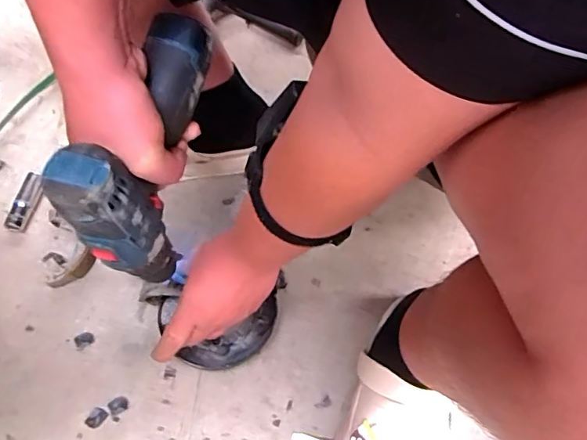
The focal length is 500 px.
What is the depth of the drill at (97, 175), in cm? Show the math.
Opposite edges: (161, 12), (119, 271)
Physical size ≈ 20.9 cm
Apparent size = sqrt((161 - 119)^2 + (271 - 12)^2) = 262 px
Distance from the camera = focal length * physical size / apparent size = 500 * 20.9 / 262 = 39.9 cm
